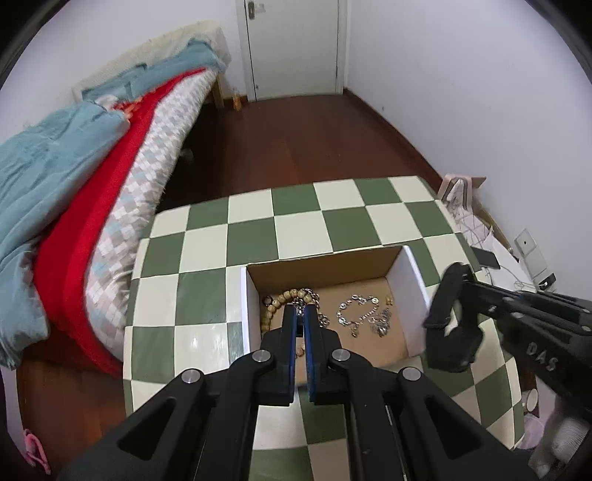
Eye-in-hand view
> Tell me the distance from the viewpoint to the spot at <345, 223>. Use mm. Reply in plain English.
Roughly 345 mm from the viewpoint.
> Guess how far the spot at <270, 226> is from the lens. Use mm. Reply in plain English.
Looks like 345 mm.
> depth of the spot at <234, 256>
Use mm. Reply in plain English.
Around 317 mm.
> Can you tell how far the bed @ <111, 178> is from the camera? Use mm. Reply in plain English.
The camera is 396 mm from the bed @ <111, 178>.
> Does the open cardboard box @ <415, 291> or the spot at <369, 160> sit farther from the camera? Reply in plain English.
The spot at <369, 160> is farther.
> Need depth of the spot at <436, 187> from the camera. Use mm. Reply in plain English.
It's about 1047 mm away.
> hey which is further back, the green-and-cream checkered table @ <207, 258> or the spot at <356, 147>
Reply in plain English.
The spot at <356, 147> is the more distant one.
